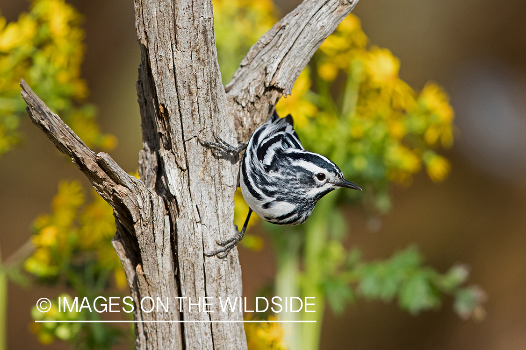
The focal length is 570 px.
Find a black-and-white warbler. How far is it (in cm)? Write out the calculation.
Pixel: (280, 176)
Edges: (210, 255), (303, 150)
Span in pixels = sqrt((303 - 210)**2 + (255 - 150)**2) = 140 px
True span ~ 5.3 cm
Distance = focal length * true span / span in pixels = 570 * 5.3 / 140 = 21.6 cm
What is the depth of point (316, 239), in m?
0.291
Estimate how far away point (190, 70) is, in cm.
19.5
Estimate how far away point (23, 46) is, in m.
0.246
